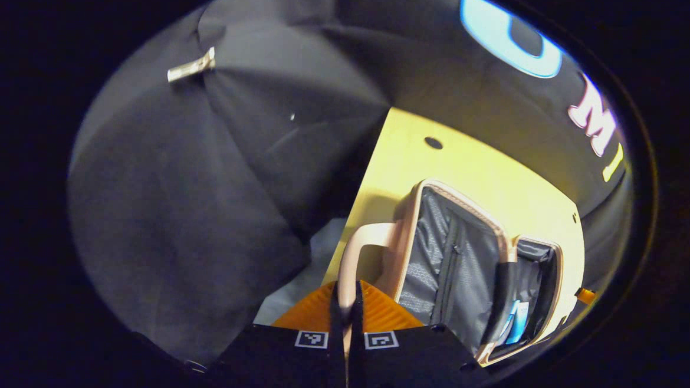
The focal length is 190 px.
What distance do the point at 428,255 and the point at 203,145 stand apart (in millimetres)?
404

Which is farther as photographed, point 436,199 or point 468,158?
point 468,158

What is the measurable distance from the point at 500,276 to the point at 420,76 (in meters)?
0.50

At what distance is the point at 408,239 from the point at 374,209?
0.15 m

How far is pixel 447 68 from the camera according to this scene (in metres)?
0.29

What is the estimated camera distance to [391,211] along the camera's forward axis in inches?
12.39

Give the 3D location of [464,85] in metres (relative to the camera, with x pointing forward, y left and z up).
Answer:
(0.314, -0.280, 0.301)

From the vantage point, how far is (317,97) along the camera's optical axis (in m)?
0.40

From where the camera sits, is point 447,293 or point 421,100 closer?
point 447,293

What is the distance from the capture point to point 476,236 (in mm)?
233

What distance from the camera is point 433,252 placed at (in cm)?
21.9

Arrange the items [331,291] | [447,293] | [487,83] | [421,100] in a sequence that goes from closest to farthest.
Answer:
[331,291] → [447,293] → [487,83] → [421,100]

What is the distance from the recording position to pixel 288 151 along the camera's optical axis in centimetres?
46.1

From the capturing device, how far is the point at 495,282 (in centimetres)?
18.9

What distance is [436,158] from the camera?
0.41 m

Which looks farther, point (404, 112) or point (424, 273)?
point (404, 112)

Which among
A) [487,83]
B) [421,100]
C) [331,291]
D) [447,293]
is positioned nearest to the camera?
[331,291]

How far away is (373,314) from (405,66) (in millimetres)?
509

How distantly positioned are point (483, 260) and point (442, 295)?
0.09 metres

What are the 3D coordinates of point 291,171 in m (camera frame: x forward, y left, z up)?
(0.495, 0.143, 0.067)

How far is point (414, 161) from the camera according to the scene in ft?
1.30

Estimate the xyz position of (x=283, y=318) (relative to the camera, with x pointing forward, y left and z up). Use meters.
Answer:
(0.074, 0.032, -0.072)

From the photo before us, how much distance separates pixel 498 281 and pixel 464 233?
11.3 centimetres
